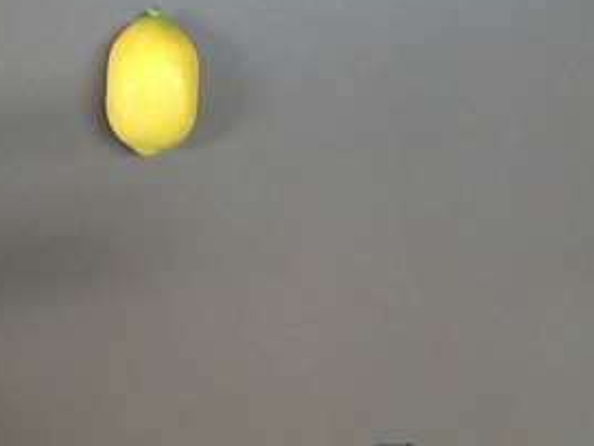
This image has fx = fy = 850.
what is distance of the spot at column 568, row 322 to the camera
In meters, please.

about 0.661 m

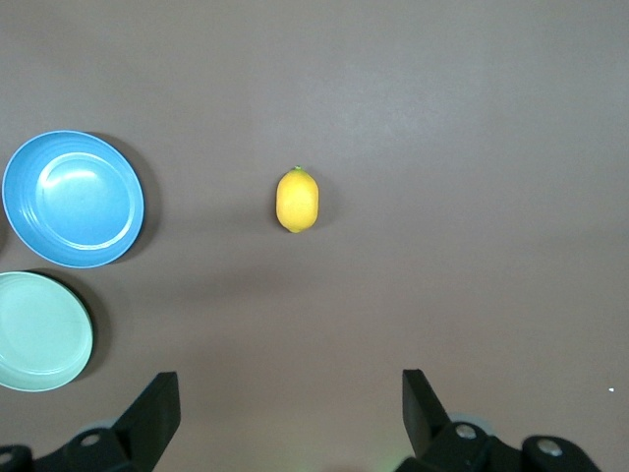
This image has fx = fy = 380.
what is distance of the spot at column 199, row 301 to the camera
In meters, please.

about 0.611 m

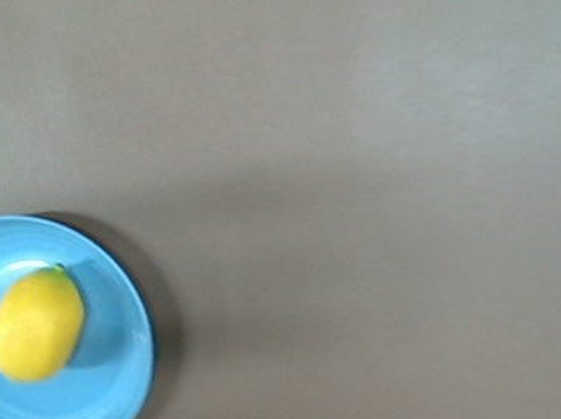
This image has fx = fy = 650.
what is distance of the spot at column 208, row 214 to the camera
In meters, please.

about 0.507 m

